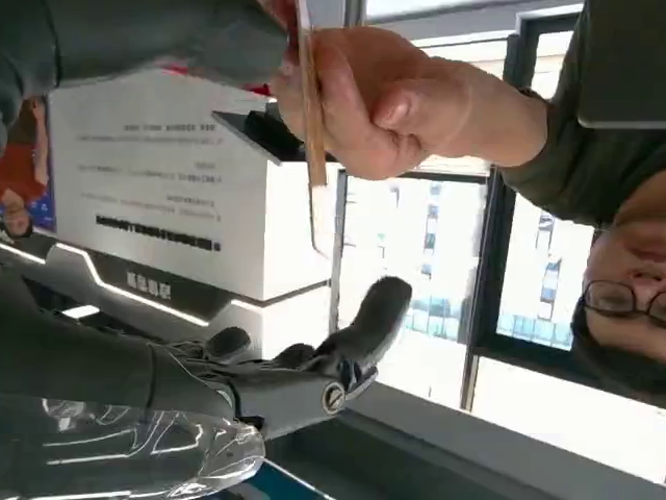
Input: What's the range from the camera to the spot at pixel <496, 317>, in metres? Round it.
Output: 3.33 metres
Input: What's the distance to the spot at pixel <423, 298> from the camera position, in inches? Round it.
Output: 144 inches
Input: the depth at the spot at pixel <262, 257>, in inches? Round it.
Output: 121 inches
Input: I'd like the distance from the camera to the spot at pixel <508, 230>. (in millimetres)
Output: 3215 millimetres
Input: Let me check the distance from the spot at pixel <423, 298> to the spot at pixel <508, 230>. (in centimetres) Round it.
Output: 85 centimetres
